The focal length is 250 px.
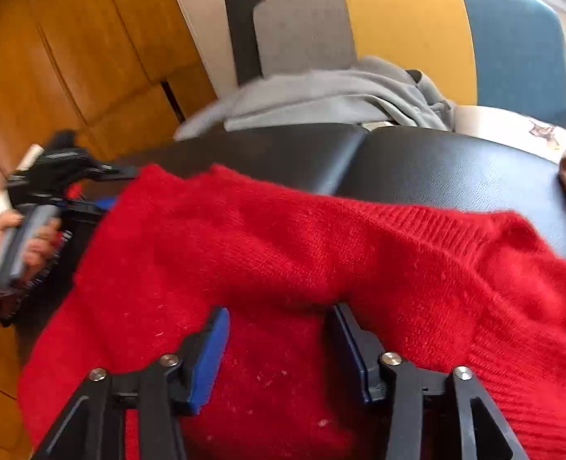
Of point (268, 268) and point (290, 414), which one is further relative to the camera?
point (268, 268)

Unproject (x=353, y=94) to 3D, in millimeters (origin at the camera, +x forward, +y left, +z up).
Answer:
(537, -172, 331)

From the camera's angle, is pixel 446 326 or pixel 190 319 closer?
pixel 446 326

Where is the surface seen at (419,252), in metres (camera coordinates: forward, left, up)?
(0.109, -0.066, -0.010)

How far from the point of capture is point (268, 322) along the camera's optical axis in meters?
0.13

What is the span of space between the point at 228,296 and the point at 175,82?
4.301 feet

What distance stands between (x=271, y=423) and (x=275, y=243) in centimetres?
9.5

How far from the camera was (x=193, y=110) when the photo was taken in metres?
1.18

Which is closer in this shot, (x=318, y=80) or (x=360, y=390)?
(x=360, y=390)

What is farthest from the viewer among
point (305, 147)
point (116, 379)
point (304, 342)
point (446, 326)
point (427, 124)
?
point (427, 124)

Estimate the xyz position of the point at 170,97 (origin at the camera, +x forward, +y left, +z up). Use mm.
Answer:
(1046, 551, 665)

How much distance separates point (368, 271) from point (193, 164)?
340 mm

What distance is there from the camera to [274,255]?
0.439 feet

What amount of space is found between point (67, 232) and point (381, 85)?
0.76 meters

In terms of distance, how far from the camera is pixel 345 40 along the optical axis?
633 millimetres

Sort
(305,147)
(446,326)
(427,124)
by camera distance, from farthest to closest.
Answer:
(427,124)
(305,147)
(446,326)

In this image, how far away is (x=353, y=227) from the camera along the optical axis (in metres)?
0.13

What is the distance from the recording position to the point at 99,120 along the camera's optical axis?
77.9 cm

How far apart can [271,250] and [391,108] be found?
536 mm

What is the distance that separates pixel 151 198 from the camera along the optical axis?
23.3 cm

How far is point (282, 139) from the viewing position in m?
0.35

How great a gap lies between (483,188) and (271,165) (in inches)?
9.25

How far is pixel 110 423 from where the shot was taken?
0.04 meters
